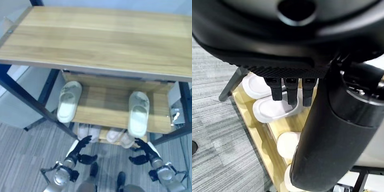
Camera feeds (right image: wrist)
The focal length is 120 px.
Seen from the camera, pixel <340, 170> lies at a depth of 7.4 cm.
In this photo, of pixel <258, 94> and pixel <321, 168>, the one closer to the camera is pixel <321, 168>.
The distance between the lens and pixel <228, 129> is 61.5 cm.
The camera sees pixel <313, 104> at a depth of 7.6 cm.
